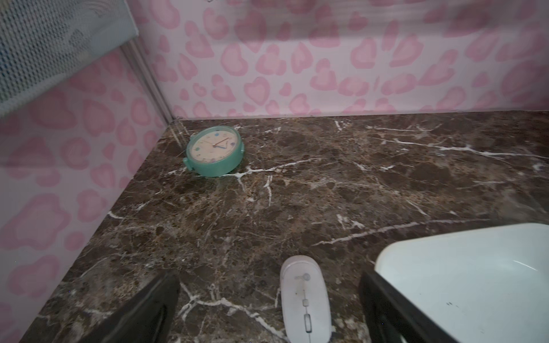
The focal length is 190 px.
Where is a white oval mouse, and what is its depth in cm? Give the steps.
Location: (304, 293)
Opposite edges: (281, 303), (328, 297)
Span in the image = sqrt((328 - 281)^2 + (303 - 297)^2) = 47 px
Real span ≈ 5.8 cm
Depth = focal length * real span / span in the image = 190 * 5.8 / 47 = 23.4 cm
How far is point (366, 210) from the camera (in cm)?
32.8
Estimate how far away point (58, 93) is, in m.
0.347
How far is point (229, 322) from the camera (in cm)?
25.1
